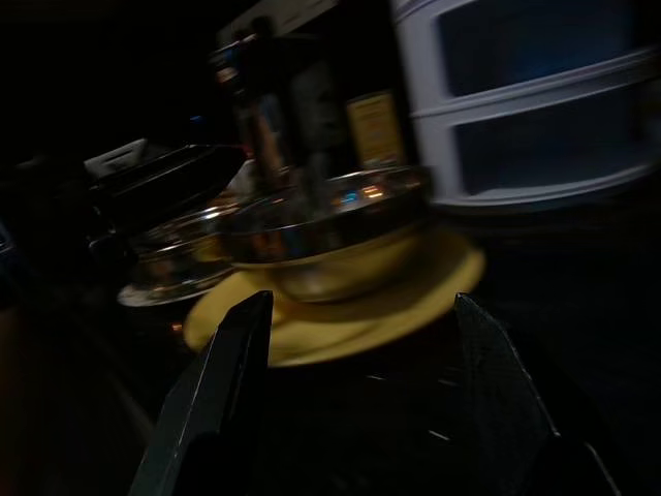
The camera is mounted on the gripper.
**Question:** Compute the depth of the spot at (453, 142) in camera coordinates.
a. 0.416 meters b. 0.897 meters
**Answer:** a

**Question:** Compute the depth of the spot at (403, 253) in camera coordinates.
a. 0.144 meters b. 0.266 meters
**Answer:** b

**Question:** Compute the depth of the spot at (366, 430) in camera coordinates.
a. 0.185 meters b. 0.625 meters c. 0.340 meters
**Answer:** a

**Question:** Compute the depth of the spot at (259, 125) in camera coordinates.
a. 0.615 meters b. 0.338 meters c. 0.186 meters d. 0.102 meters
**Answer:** a

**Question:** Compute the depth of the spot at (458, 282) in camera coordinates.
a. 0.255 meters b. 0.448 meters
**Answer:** a

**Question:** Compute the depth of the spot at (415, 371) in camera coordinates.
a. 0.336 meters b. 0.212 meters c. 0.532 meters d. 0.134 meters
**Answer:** b

